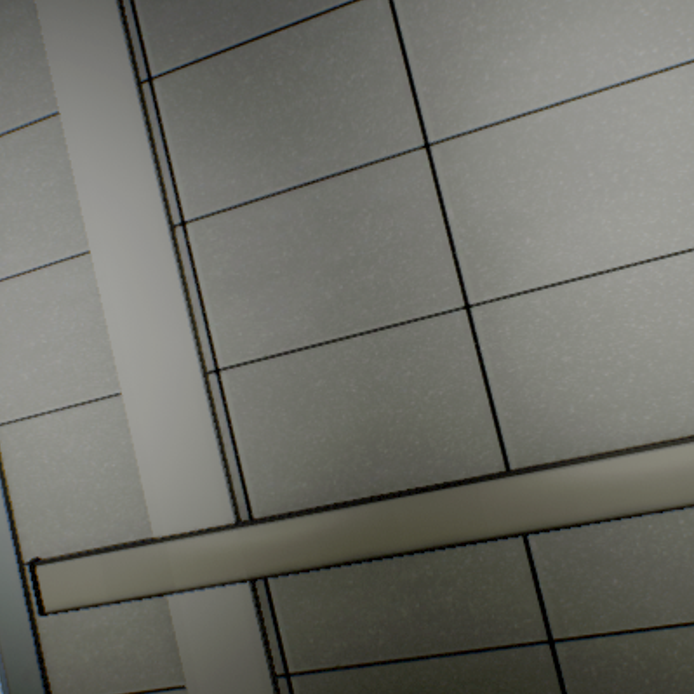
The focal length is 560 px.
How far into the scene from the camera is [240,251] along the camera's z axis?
1.78 m

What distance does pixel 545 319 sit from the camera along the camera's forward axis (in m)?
1.53

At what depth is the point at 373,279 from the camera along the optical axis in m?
1.66

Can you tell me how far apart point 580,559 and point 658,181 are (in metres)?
1.06

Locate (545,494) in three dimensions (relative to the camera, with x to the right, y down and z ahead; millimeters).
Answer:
(547, 404, 1490)

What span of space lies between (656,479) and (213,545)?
131 cm

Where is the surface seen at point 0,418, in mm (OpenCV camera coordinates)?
(-1199, 248, 2050)

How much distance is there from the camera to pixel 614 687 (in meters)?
1.50

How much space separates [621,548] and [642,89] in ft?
4.12

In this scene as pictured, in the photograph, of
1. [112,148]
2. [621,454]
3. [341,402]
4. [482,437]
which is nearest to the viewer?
[621,454]

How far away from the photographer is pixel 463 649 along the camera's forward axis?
5.30 ft

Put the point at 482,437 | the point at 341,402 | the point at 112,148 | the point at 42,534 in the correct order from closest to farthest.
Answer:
the point at 482,437
the point at 341,402
the point at 112,148
the point at 42,534

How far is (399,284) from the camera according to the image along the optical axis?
5.39ft

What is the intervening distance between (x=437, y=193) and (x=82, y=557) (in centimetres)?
163

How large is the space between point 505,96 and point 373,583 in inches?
58.2

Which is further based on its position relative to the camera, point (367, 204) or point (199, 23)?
point (199, 23)

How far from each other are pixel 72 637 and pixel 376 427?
1305mm

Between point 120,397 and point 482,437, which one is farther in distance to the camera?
point 120,397

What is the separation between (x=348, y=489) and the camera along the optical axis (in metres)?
1.70

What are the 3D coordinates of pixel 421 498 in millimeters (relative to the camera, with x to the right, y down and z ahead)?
(220, 432, 1586)

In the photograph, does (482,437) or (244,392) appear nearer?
(482,437)

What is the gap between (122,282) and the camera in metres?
1.86

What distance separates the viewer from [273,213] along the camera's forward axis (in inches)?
68.8
